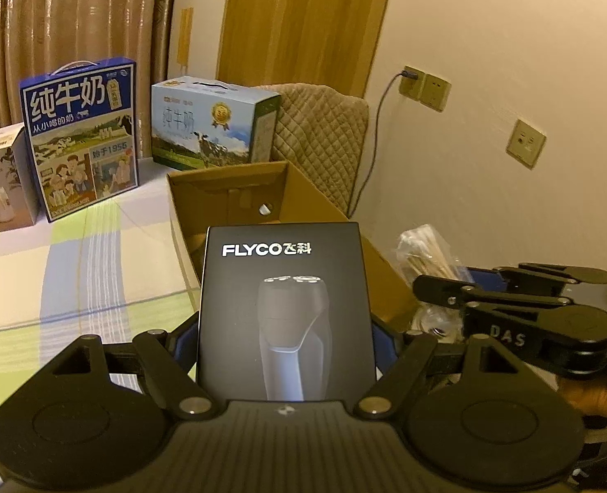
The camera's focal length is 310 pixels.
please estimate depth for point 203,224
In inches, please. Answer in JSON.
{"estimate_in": 20.2}
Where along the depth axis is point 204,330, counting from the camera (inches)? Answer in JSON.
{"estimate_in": 4.9}
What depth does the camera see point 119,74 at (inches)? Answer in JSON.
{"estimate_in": 16.2}
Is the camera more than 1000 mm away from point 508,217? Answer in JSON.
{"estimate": false}
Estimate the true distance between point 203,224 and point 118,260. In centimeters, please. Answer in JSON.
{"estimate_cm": 16.2}
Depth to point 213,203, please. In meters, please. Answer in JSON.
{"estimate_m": 0.496}
